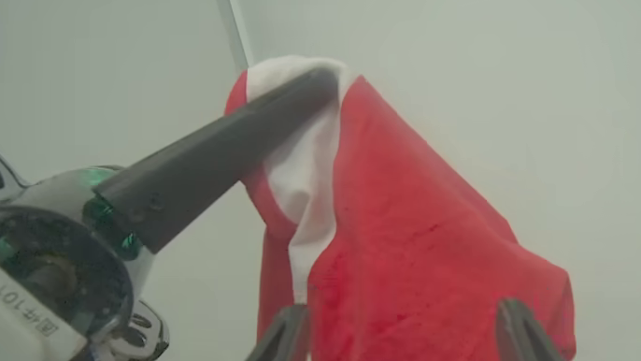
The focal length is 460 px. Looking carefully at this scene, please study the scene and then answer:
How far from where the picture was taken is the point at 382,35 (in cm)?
73.7

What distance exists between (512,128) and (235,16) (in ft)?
1.805

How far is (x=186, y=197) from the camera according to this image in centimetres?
18.0

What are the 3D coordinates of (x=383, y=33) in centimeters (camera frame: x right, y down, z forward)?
(9.7, -21.6, 73.6)

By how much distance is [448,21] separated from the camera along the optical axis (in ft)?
2.148

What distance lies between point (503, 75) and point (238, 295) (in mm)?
587

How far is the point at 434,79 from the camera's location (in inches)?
27.05

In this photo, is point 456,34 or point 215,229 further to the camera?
point 215,229

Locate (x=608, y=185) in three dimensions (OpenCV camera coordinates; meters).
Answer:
(0.353, 0.001, 0.531)

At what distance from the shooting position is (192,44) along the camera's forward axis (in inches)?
34.45

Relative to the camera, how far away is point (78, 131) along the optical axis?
2.430ft

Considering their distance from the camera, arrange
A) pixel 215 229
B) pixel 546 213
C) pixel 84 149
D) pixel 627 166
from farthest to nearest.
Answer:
pixel 215 229, pixel 84 149, pixel 546 213, pixel 627 166

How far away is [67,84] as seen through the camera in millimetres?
740

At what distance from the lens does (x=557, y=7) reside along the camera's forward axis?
547 mm

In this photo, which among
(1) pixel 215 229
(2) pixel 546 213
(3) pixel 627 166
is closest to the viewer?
(3) pixel 627 166

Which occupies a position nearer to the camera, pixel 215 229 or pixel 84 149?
pixel 84 149

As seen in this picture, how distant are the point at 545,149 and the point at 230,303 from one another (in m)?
0.596

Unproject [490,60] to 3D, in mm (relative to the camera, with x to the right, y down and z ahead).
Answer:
(223, -158, 620)

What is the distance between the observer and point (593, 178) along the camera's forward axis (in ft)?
1.783

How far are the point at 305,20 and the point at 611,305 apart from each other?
65.8cm

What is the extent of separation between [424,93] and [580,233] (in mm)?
301

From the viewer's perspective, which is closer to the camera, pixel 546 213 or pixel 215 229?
pixel 546 213

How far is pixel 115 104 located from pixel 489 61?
0.549 m
